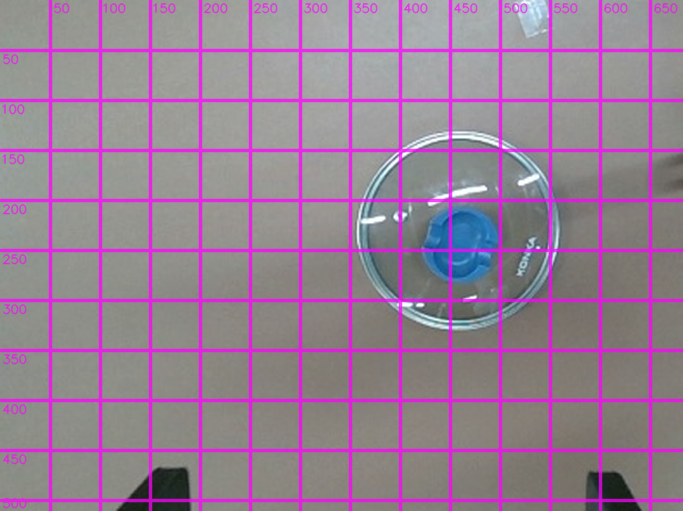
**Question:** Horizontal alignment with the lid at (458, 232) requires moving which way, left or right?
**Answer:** Should be right.

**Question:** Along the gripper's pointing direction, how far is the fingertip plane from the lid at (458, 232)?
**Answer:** 35.5 cm more.

